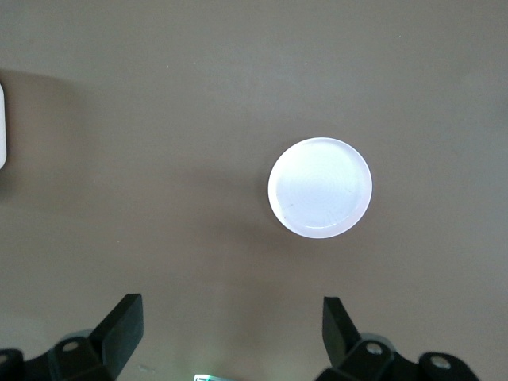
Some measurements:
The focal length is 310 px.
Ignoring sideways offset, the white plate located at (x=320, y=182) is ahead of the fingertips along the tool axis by 40 centimetres.
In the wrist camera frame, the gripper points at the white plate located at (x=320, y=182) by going up.
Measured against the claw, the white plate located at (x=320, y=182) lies right.
